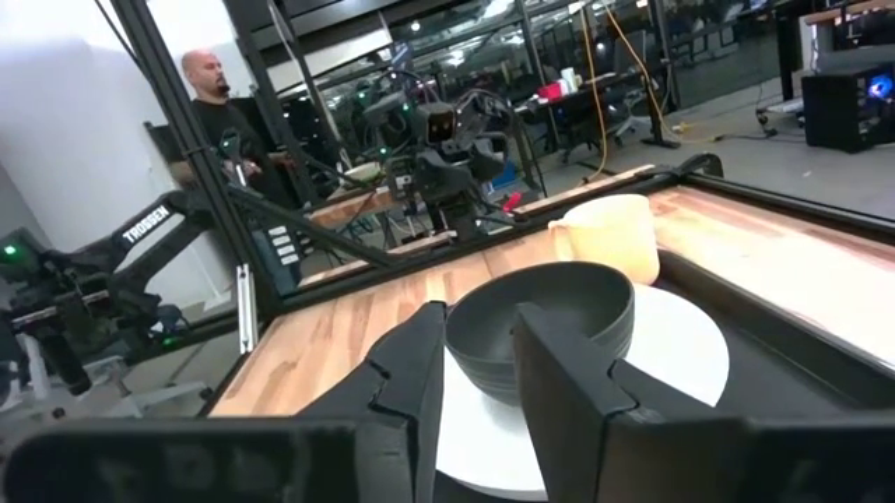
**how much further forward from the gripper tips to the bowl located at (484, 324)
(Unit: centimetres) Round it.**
26

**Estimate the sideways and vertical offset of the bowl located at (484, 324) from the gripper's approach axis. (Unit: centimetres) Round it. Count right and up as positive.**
[2, -15]

